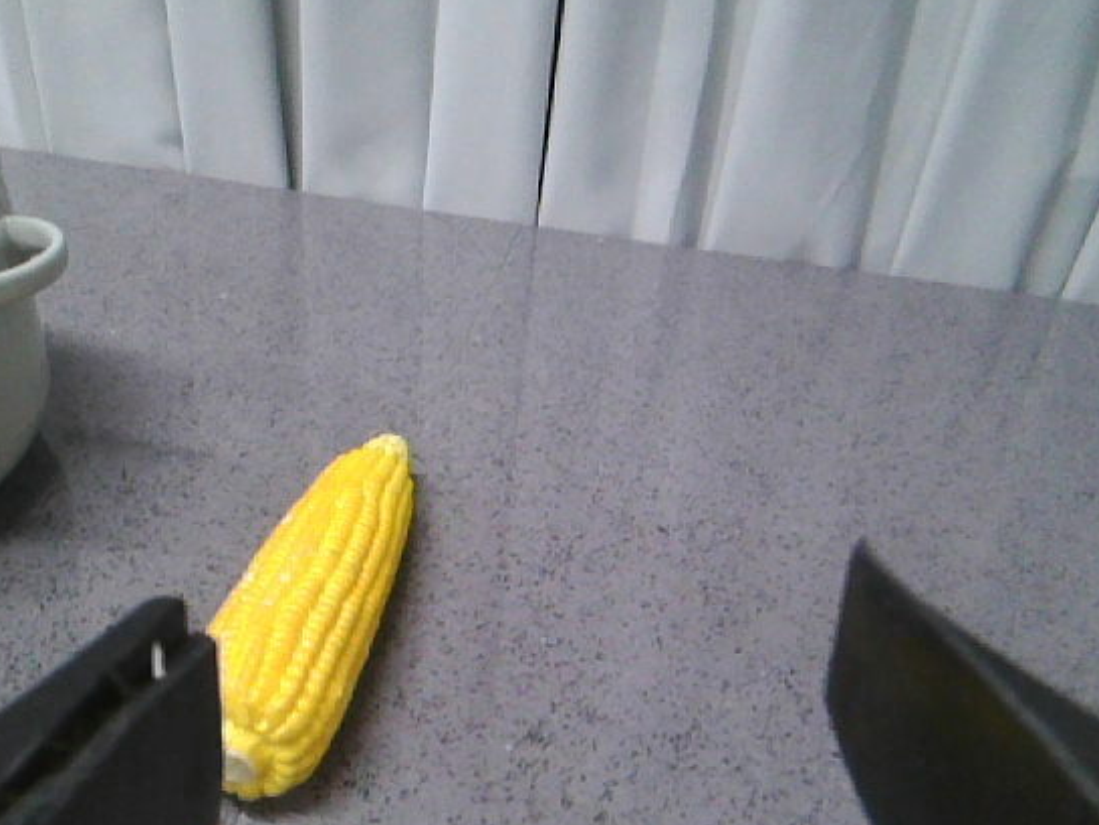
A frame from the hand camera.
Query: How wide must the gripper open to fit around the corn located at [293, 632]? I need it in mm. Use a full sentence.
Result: The breadth of the corn located at [293, 632] is about 48 mm.
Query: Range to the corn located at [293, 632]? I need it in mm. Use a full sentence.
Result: Measured from the camera, the corn located at [293, 632] is 312 mm away.
